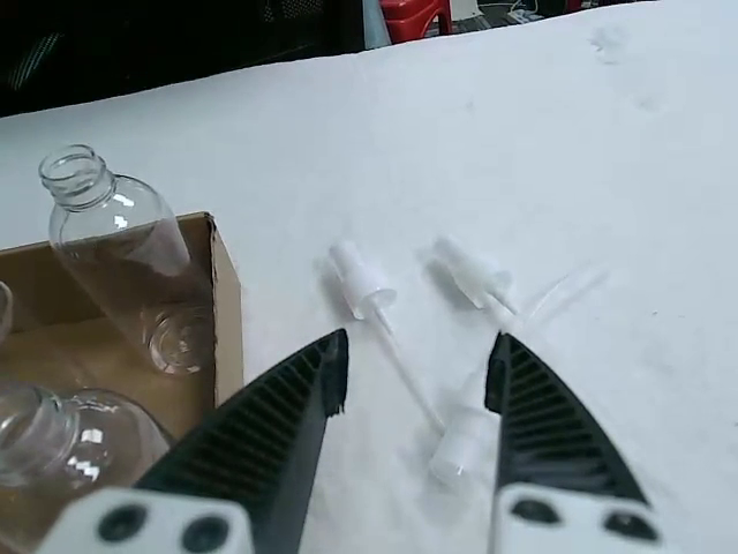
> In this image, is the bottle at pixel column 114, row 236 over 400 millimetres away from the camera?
no
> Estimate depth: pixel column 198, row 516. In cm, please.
7.3 centimetres
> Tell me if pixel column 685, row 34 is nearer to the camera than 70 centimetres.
yes
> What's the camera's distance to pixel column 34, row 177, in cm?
36.8 centimetres
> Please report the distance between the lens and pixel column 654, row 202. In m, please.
0.309 metres
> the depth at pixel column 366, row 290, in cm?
25.5 centimetres
